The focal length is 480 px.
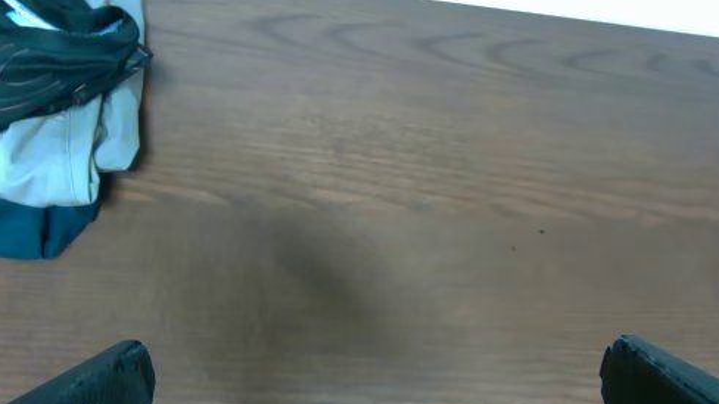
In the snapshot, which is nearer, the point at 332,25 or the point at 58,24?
the point at 58,24

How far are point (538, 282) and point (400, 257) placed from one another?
12.6cm

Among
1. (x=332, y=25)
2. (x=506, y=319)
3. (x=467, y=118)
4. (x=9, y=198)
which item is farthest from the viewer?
(x=332, y=25)

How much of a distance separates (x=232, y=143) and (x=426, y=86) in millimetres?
230

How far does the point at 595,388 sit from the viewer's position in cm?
37.2

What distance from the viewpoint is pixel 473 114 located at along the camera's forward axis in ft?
1.74

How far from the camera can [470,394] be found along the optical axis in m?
0.36

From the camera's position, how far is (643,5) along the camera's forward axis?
0.65 m

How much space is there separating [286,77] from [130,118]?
0.572 ft

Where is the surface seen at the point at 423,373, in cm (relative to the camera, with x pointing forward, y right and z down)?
(36.2, 4.9, 13.0)

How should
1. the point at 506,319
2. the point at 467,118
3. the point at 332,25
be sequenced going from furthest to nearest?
the point at 332,25 > the point at 467,118 > the point at 506,319

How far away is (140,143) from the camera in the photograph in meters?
0.45

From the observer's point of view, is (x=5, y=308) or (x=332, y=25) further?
(x=332, y=25)

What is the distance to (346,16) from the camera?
596 mm

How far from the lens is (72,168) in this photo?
1.155 ft

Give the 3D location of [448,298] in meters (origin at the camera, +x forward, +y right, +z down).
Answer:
(0.399, 0.075, 0.081)

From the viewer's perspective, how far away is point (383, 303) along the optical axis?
1.279ft

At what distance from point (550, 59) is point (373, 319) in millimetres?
430

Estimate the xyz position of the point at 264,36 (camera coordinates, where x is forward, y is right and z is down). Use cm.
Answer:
(55.5, -10.9, -19.2)

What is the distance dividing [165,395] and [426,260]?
0.22 m

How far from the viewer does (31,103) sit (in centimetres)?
35.2

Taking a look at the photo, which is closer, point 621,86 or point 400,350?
point 400,350

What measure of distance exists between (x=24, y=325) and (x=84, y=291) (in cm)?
4.2
